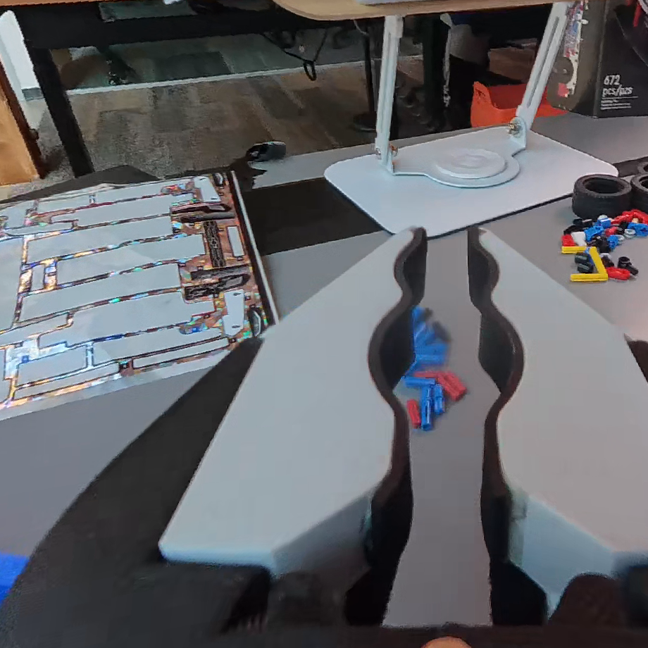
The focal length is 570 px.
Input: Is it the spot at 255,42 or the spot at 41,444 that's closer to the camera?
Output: spot at 41,444
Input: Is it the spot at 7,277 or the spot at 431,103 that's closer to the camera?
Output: spot at 7,277
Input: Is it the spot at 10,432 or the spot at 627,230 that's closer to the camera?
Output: spot at 10,432
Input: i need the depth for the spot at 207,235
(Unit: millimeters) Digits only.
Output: 397
